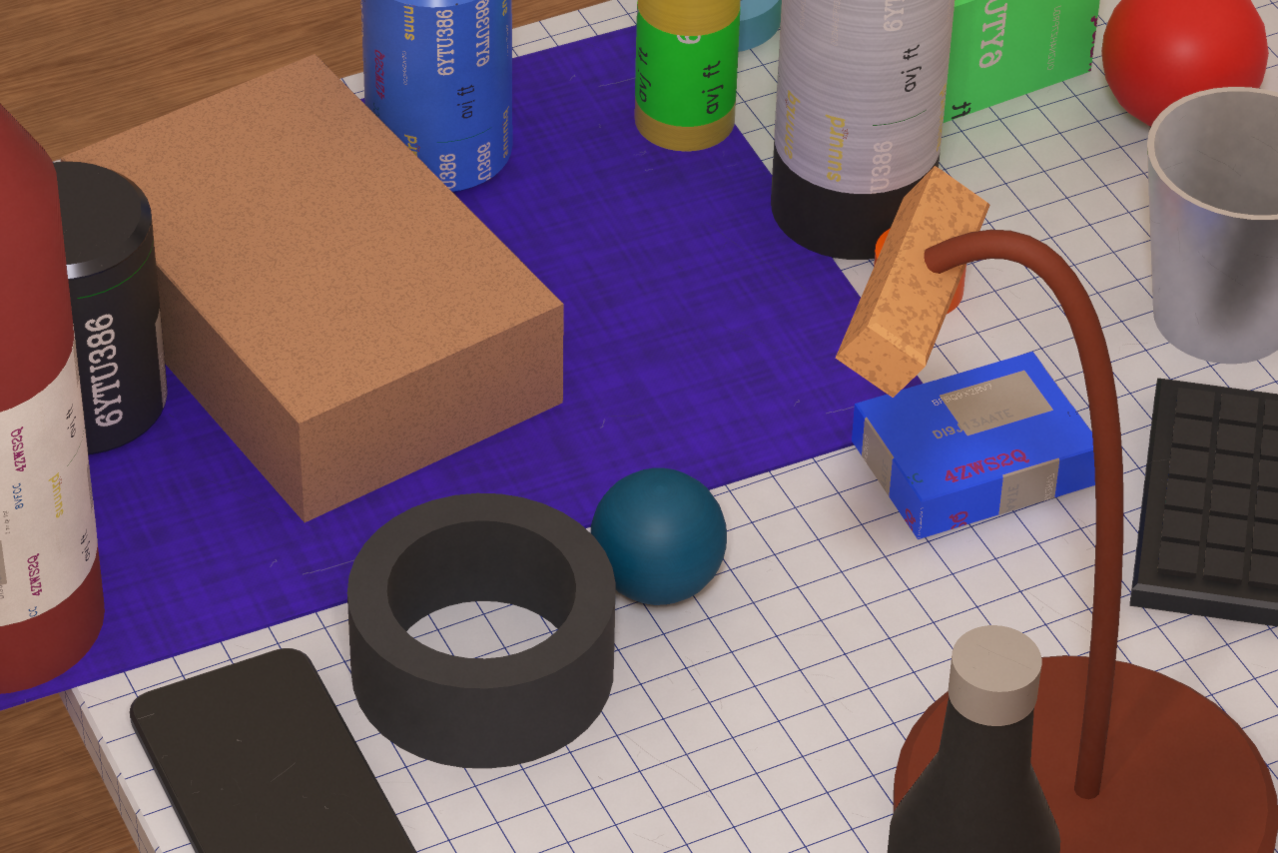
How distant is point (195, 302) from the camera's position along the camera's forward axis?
166.7 centimetres

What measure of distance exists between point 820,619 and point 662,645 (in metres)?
0.07

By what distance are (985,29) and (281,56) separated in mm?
1289

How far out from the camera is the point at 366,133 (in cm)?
174.9

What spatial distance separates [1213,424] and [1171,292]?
2.66 inches

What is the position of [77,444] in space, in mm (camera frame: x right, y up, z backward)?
(-220, -7, -1534)

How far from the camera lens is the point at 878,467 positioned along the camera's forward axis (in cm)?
167.8

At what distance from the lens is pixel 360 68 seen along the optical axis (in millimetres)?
3029

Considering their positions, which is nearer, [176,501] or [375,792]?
[375,792]

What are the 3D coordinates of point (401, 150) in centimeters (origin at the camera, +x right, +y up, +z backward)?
(-10.6, 12.3, -174.1)

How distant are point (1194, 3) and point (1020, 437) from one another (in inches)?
10.43

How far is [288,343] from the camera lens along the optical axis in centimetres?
165.0

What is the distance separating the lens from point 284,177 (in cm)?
172.7

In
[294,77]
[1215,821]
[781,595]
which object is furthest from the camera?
[294,77]

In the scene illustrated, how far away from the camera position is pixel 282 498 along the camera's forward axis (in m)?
1.67

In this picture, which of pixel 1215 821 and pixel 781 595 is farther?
pixel 781 595

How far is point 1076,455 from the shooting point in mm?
1664
